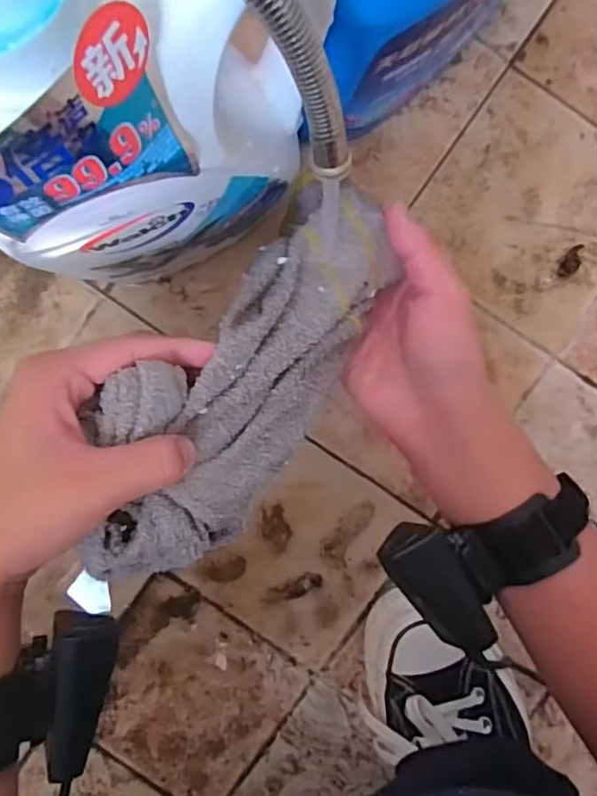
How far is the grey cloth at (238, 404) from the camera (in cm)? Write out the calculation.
Endpoints: (355, 186), (88, 575)
Real span ≈ 22.9 cm
Span in pixels = √((355 - 88)² + (575 - 186)²) = 472 px
Focal length ≈ 630 px
Distance from the camera = focal length × real span / span in pixels = 630 × 22.9 / 472 = 30.6 cm
